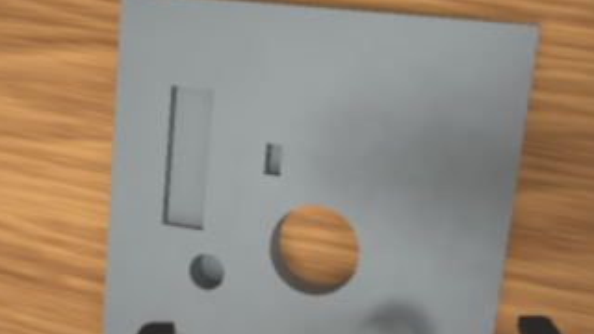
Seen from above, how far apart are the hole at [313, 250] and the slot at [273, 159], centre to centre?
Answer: 4.3 centimetres.
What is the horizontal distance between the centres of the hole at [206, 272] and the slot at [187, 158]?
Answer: 5.2 centimetres.
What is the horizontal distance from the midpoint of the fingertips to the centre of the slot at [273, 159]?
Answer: 5.9 centimetres.
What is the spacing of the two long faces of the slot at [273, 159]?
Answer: 0.7 centimetres.
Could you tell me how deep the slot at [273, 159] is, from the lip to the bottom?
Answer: 0.7 centimetres.
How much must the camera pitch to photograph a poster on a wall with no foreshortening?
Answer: 73°.
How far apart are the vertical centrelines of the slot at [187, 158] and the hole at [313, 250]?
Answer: 7.0 centimetres.
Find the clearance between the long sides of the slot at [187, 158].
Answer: 2.0 centimetres.
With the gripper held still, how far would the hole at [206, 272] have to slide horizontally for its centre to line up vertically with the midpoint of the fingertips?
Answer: 8.5 centimetres.
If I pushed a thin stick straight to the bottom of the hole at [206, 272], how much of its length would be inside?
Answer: 1.3 centimetres.
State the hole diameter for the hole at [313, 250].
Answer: 4.0 centimetres.
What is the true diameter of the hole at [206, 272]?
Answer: 1.7 centimetres.
